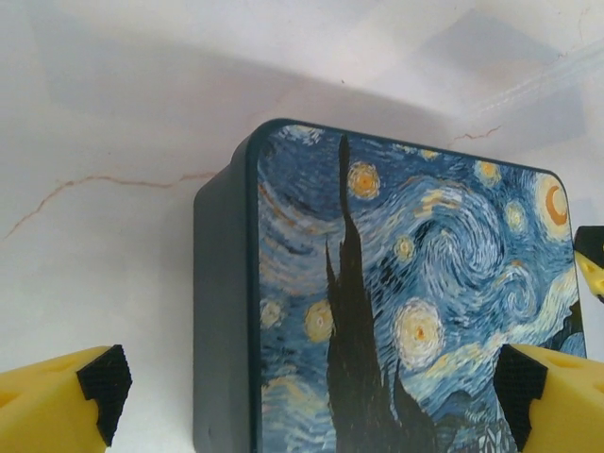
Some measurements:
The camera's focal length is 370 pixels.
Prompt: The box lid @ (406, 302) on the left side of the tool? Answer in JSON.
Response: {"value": false}

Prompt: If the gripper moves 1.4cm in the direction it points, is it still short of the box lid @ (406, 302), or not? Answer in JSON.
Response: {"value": true}

